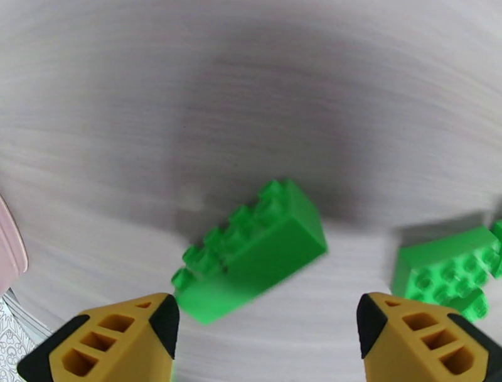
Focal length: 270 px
Does the green lego at (270, 237) fall outside a 1 centimeter band around the gripper's pointing axis? (Note: this means strictly more than that distance away.)
(1) Yes
(2) No
(1) Yes

To bring the green brick at (440, 271) to the green lego at (270, 237), should the robot move it toward the left or the right side of the image?
(1) right
(2) left
(2) left

